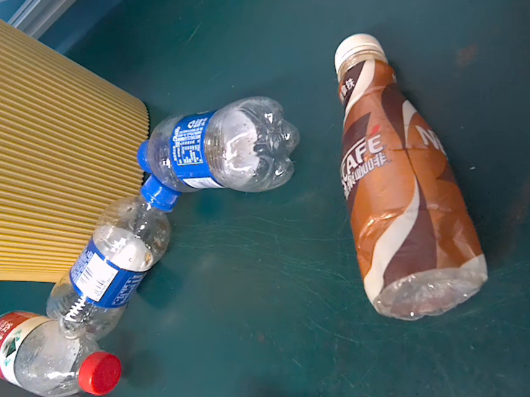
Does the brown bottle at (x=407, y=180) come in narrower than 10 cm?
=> Yes
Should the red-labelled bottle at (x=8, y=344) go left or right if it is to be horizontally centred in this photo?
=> right
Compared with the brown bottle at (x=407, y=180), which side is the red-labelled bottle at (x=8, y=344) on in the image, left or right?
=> left
